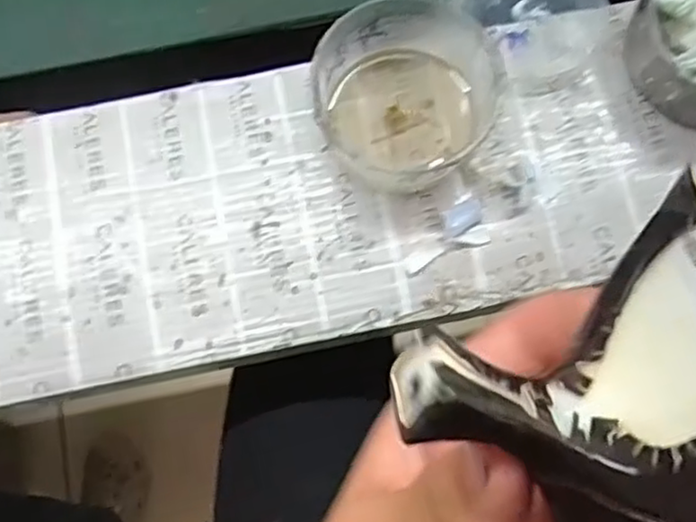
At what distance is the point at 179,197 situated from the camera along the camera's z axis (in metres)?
0.481

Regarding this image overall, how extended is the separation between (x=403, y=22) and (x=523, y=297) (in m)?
0.200

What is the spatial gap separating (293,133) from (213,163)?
0.196ft

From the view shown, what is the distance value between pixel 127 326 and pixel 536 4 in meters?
0.372

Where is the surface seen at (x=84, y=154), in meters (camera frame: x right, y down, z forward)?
(-0.185, -0.074, 0.487)

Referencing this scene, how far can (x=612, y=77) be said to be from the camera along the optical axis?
0.498m

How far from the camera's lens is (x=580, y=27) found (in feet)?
1.649

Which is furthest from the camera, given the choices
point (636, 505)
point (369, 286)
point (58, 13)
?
point (58, 13)

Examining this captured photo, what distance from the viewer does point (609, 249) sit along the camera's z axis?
465mm

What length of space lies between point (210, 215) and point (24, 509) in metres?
0.864

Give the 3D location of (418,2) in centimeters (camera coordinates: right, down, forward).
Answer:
(4.6, -16.8, 45.0)

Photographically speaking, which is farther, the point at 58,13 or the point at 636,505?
the point at 58,13

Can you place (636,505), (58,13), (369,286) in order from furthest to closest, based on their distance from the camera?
(58,13)
(369,286)
(636,505)

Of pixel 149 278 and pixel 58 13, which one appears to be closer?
pixel 149 278

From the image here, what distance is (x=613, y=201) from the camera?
47.6 cm

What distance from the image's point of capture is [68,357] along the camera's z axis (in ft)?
1.500

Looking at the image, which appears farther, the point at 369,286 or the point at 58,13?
the point at 58,13

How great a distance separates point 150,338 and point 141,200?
9.5 centimetres

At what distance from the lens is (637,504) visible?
0.372 feet

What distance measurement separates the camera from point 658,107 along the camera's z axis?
19.13 inches

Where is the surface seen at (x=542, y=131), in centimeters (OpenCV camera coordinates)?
(13.7, -9.1, 49.0)

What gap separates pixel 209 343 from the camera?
1.512 ft

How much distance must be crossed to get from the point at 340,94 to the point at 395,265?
129 mm
